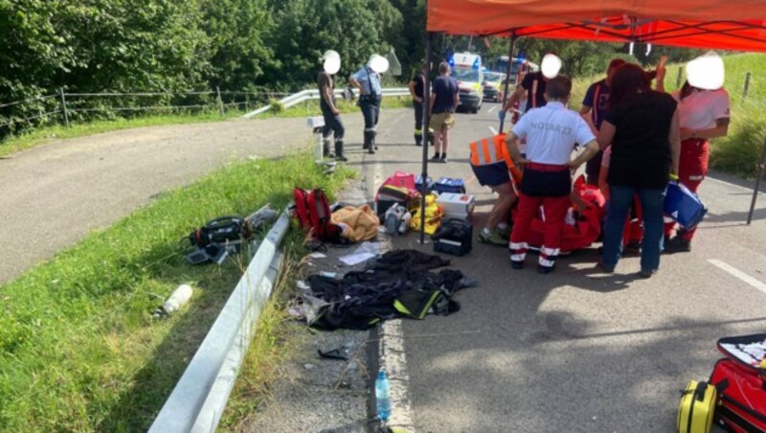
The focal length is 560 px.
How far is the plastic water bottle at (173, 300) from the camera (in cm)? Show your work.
Edges: (191, 285), (159, 317)
Actual size ≈ 35.7 cm
Size in the image = sqrt((191 - 159)^2 + (317 - 285)^2) = 45 px
Distance = focal length * actual size / size in the image = 560 * 35.7 / 45 = 444.3 cm
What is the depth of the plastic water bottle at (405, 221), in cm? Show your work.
Edges: (407, 211), (403, 234)
Actual size ≈ 26.1 cm
Size in the image = sqrt((407 - 403)^2 + (234 - 211)^2) = 23 px
Distance = focal length * actual size / size in the image = 560 * 26.1 / 23 = 635.5 cm
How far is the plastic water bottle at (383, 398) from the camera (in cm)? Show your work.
Edges: (382, 370), (383, 421)
Actual size ≈ 27.8 cm
Size in the image = sqrt((383 - 382)^2 + (421 - 370)^2) = 51 px
Distance = focal length * actual size / size in the image = 560 * 27.8 / 51 = 305.3 cm
